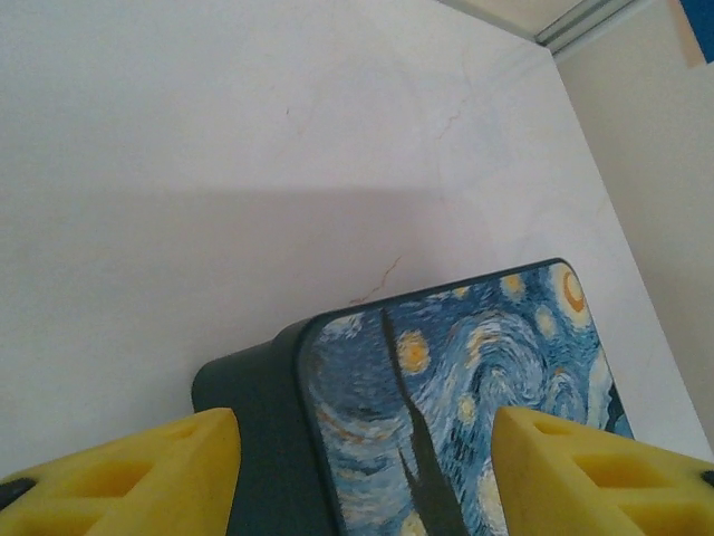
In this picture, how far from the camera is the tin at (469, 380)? Approximately 14 cm
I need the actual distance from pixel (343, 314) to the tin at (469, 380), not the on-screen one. Approximately 5 cm
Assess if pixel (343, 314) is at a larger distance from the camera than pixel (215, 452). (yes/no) Yes
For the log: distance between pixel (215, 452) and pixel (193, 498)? Approximately 1 cm
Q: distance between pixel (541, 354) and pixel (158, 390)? Approximately 14 cm
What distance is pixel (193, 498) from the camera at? Approximately 7 cm
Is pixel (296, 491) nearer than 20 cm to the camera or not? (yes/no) Yes
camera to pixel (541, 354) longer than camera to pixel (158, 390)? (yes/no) Yes
